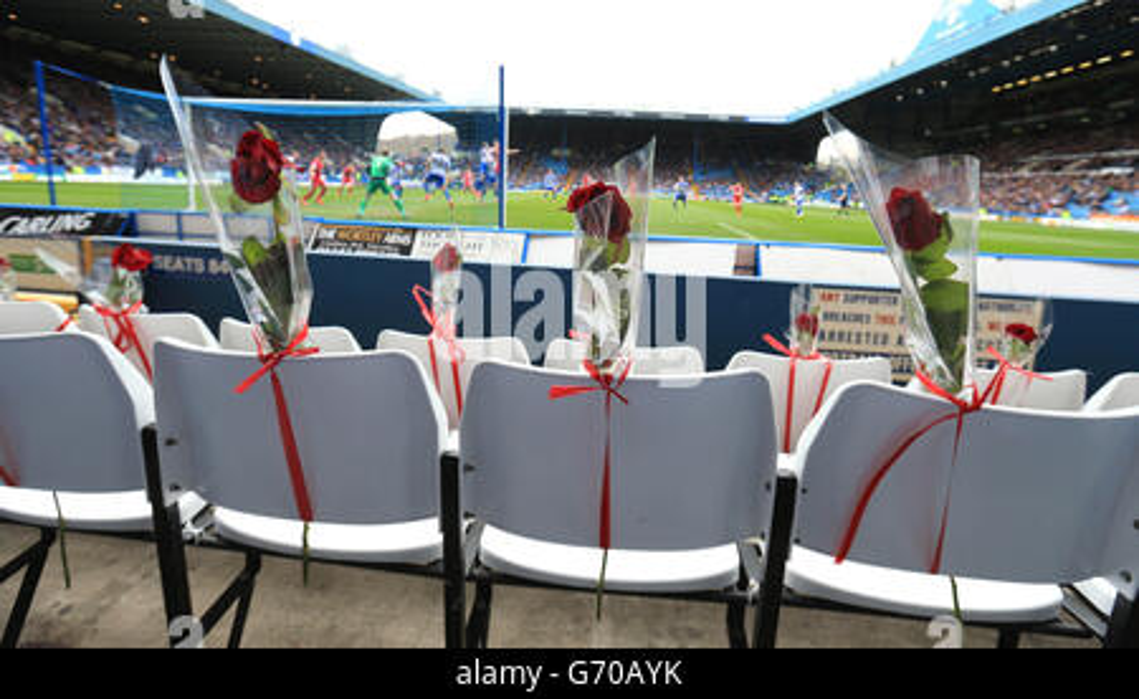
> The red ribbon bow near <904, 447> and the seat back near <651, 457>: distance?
approx. 0.321 m
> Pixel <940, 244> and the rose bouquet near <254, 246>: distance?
approx. 1.010 m
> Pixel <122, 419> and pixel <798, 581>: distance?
approx. 1.047 m
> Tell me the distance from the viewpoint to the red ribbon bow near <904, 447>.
approx. 0.908 m
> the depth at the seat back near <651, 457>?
approx. 0.939 m
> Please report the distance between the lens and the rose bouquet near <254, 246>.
approx. 1.095 m
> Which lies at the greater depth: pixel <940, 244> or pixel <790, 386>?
pixel <790, 386>
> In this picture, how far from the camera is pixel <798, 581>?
approx. 1.042 m
